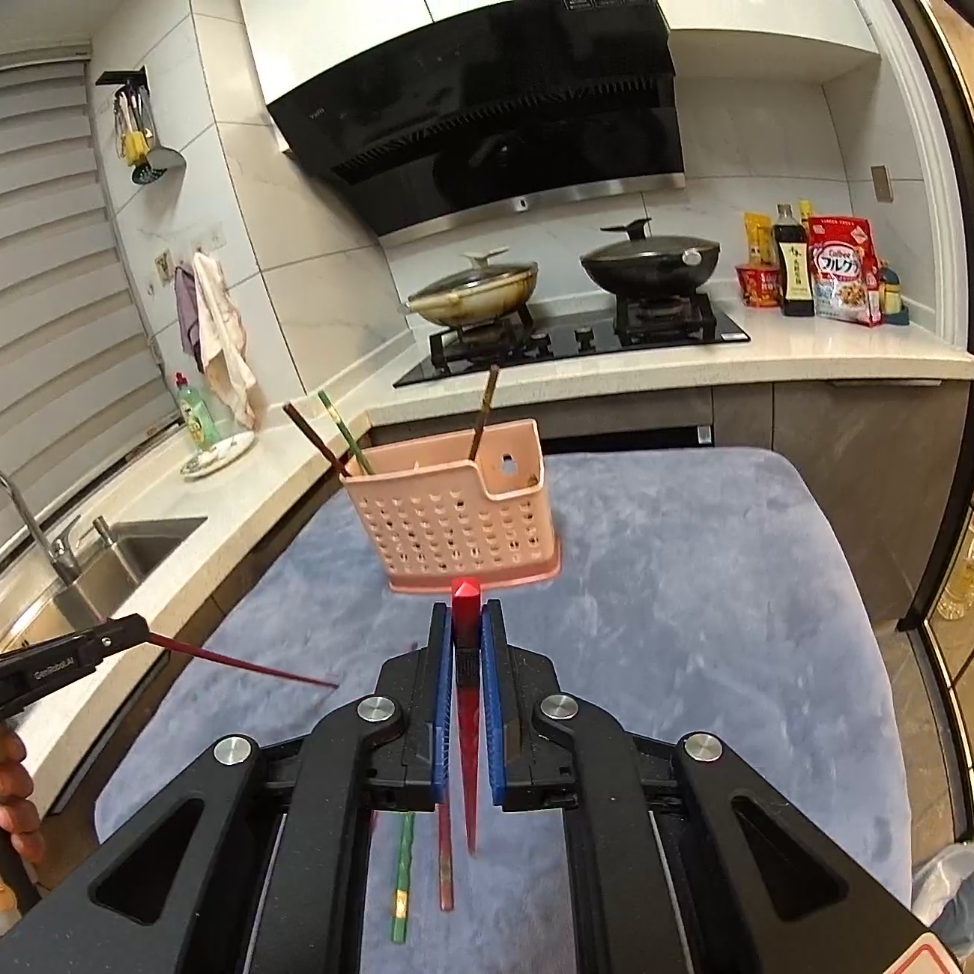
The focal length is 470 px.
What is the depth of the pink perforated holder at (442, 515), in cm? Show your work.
Real size ~ 18.2 cm
Edge pixels: (366, 530), (548, 497)
Size in the image = sqrt((548 - 366)**2 + (530 - 497)**2) = 185 px
Depth = focal length * real size / size in the image = 470 * 18.2 / 185 = 46.2 cm
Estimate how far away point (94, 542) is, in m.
0.77
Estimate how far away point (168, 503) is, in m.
0.83
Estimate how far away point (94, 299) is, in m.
0.82
